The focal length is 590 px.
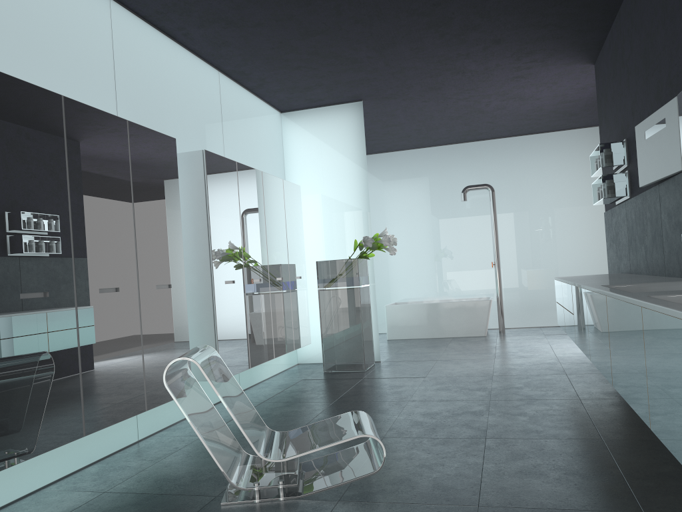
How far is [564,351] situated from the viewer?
828 centimetres

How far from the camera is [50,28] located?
14.2 feet

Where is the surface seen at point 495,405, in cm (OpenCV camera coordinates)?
(141, 125, 539)

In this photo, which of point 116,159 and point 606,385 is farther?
point 606,385

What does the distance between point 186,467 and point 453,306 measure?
7.39m

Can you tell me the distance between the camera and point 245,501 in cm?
342

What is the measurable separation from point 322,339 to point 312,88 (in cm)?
334

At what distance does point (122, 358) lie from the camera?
4.24 m

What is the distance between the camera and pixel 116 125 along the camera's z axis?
436 cm

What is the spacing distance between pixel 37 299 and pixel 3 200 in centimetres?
60

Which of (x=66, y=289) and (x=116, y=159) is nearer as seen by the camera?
(x=66, y=289)

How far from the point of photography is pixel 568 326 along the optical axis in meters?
5.79

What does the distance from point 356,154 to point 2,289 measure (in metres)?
5.97

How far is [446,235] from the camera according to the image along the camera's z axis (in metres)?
12.0

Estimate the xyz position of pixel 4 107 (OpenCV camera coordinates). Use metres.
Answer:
(-1.92, -0.92, 3.37)

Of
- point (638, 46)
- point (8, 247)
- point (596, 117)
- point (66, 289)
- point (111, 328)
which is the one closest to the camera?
point (8, 247)

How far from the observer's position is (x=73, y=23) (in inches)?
180

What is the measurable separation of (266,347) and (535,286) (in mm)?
6726

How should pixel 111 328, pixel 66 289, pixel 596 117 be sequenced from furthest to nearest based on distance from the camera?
1. pixel 596 117
2. pixel 111 328
3. pixel 66 289

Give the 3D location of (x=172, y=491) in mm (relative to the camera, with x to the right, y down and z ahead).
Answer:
(-1065, 1400, 3726)

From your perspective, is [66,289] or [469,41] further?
[469,41]

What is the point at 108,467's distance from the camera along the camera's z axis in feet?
14.1

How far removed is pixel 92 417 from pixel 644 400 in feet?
10.7
